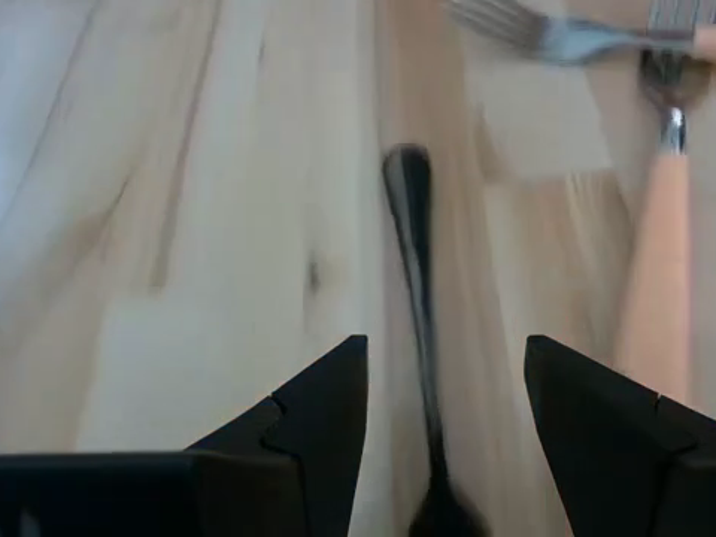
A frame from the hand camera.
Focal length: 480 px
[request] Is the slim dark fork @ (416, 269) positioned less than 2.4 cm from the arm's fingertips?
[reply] nope
